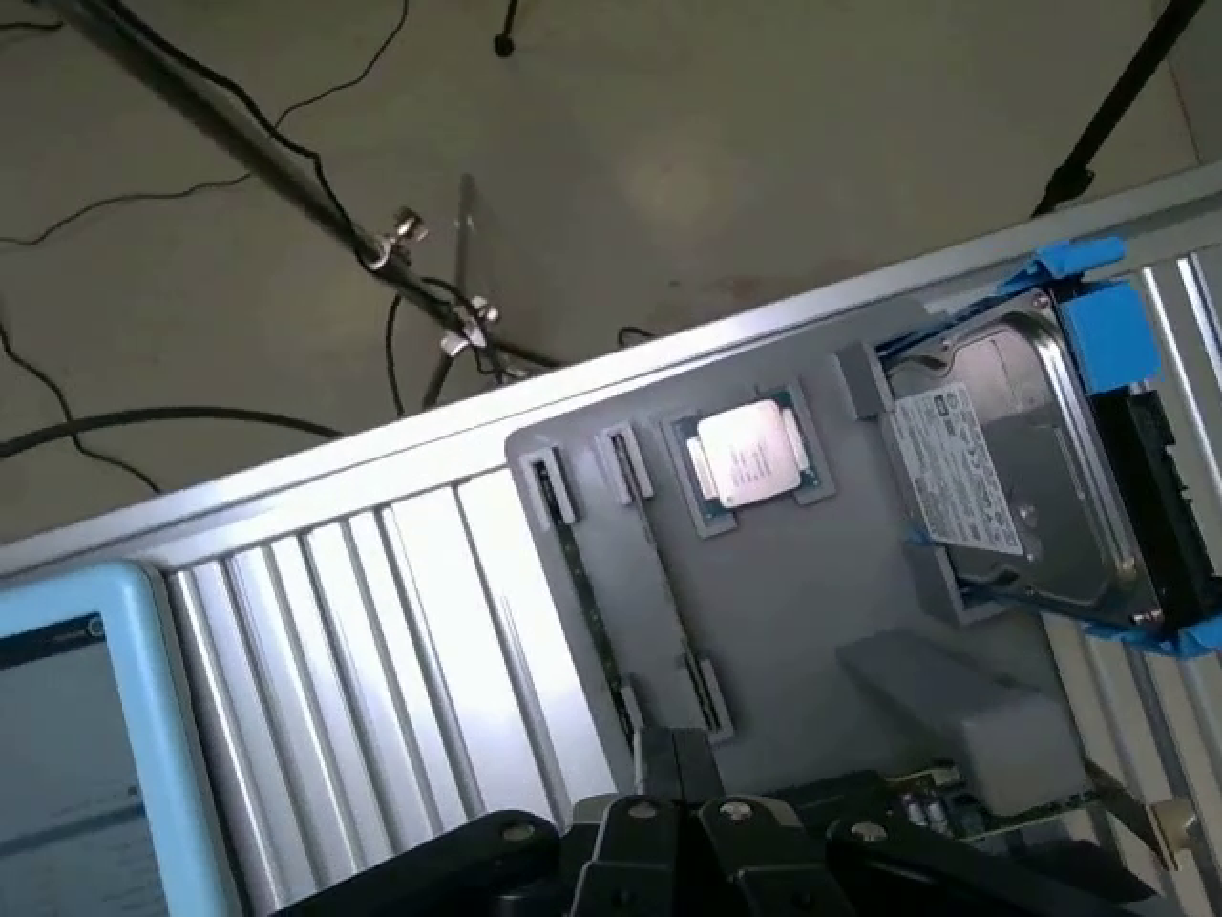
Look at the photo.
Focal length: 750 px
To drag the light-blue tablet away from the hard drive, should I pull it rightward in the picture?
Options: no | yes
no
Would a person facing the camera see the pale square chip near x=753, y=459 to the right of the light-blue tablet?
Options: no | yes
no
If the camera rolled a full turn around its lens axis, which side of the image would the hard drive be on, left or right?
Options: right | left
right
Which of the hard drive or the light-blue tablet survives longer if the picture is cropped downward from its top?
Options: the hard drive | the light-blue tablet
the light-blue tablet
